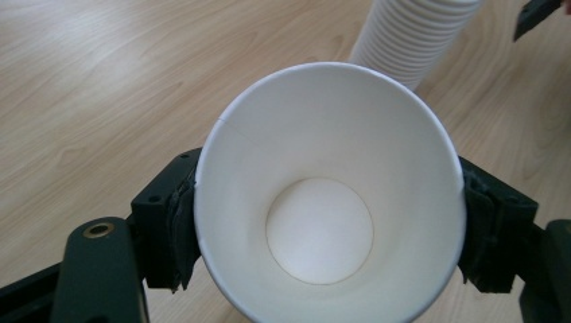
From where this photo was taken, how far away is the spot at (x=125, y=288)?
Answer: 5.1 centimetres
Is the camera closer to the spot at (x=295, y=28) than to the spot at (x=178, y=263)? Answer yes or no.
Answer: no
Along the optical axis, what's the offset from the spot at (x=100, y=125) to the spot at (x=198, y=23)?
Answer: 6.9 centimetres
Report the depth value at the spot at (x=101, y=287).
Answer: 5.1 centimetres
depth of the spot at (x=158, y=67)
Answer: 26.1 centimetres
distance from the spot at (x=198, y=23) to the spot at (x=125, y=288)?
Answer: 29.9 centimetres
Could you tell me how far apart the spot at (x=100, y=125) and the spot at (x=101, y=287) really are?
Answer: 21.3 centimetres
